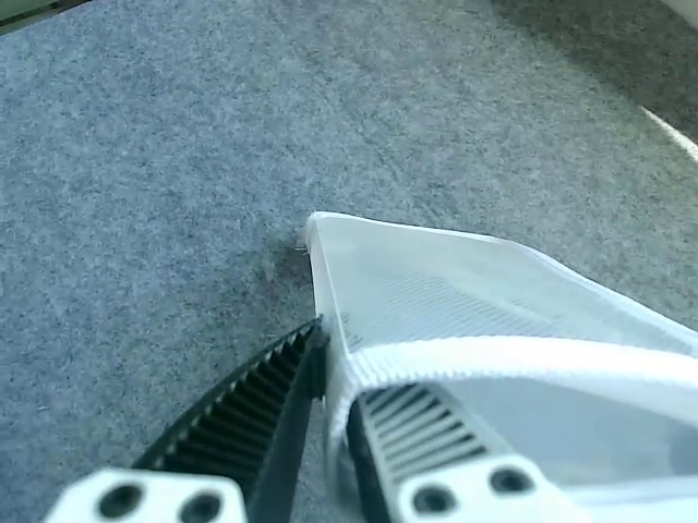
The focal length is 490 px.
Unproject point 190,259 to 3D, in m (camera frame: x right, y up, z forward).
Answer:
(-0.095, 0.000, 0.298)

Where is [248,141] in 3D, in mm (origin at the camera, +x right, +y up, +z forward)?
(-68, 81, 335)

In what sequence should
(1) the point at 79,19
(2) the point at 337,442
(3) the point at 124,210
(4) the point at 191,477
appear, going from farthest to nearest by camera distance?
(1) the point at 79,19
(3) the point at 124,210
(2) the point at 337,442
(4) the point at 191,477

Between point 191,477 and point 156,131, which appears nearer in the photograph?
point 191,477

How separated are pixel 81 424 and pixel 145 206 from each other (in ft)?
0.428

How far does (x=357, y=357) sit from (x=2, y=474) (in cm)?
23.8

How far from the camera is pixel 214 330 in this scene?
11.10 inches

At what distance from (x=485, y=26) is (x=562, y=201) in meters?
0.162

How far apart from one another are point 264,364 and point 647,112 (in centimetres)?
38.1

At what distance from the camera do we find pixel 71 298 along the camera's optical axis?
0.283 meters

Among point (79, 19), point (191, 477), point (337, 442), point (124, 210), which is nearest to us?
point (191, 477)

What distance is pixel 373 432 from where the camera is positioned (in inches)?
3.68

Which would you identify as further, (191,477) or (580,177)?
(580,177)

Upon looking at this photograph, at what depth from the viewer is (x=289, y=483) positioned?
0.104m

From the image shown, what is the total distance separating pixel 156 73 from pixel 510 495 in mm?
361

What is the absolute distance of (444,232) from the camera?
305 millimetres

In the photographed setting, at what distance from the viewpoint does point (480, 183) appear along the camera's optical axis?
1.104 ft

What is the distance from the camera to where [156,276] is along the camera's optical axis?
29.2 centimetres

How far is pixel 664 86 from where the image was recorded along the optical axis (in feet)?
1.272

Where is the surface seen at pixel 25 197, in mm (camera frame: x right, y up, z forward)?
(-199, 38, 305)

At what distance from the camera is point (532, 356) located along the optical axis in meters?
0.102

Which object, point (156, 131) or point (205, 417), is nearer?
point (205, 417)

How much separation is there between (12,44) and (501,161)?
0.358 metres
